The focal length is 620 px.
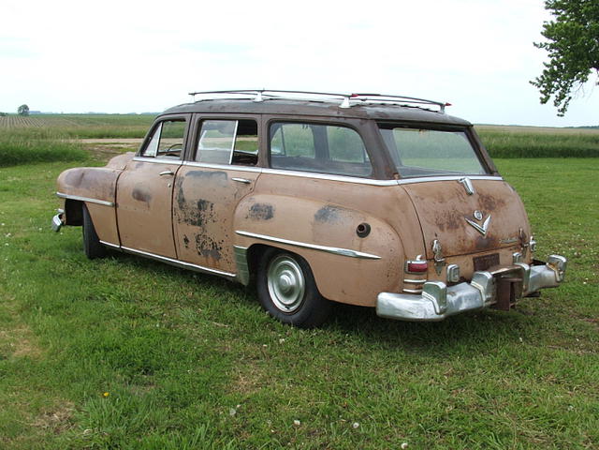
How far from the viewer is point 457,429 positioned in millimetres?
3395

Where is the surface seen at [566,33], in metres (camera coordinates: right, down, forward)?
(11.70, -8.38, 27.17)

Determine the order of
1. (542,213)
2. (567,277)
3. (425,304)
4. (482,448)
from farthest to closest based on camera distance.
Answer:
(542,213), (567,277), (425,304), (482,448)

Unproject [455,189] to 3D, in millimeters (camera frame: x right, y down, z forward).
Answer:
(1168, -263, 4652)

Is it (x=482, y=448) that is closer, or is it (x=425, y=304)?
(x=482, y=448)

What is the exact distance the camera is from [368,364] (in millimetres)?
4223

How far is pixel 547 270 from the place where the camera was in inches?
198

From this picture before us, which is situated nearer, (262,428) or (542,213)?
(262,428)

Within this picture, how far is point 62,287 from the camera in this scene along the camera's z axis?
18.7ft

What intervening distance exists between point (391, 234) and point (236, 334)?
1.45 m

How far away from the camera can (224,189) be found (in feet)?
17.2

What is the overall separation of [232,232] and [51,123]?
184ft

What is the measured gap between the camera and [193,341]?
4559mm

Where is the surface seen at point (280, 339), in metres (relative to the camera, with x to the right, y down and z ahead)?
(-0.14, 0.84, 4.57)

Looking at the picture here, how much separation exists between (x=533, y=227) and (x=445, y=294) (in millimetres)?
5990

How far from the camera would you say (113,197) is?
6324 millimetres

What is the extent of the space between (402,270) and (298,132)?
1553mm

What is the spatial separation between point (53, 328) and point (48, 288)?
1.06m

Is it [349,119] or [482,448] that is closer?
[482,448]

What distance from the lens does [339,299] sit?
444cm

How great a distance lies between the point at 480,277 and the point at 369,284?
81 centimetres

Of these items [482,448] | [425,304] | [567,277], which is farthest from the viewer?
[567,277]

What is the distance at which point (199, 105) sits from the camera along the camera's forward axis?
19.1 ft
